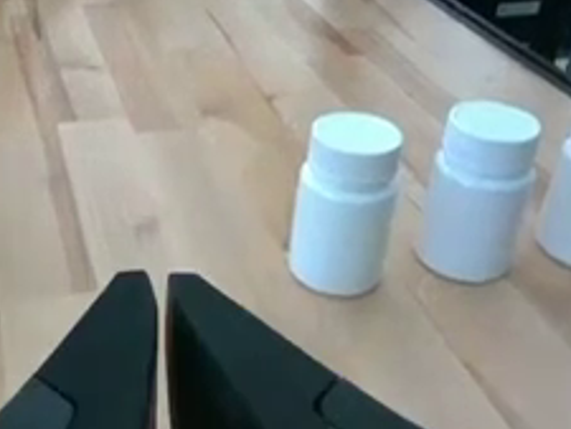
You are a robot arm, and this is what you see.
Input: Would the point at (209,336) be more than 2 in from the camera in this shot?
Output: yes
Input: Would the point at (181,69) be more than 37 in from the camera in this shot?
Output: no
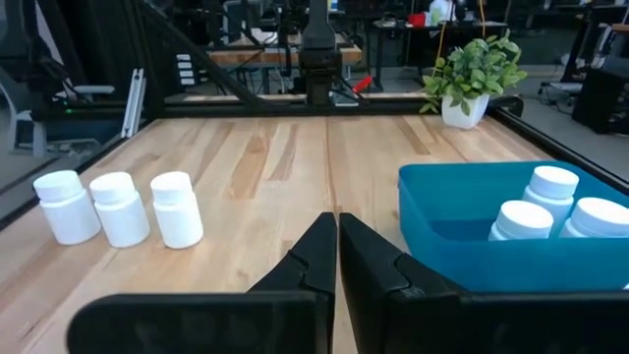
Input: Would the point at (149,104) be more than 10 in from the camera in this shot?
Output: yes
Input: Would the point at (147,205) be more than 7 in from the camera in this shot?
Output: yes
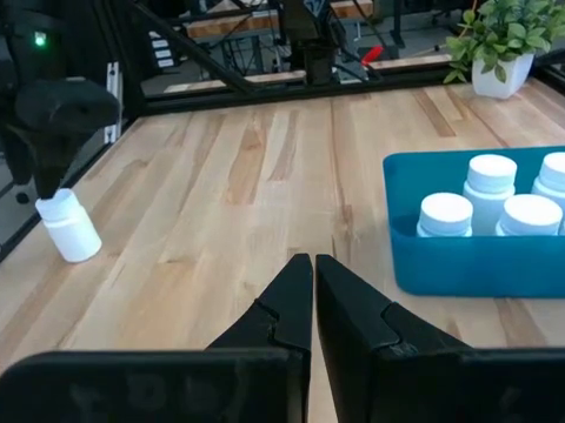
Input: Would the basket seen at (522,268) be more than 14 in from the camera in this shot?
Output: no
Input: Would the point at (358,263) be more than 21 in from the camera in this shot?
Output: no
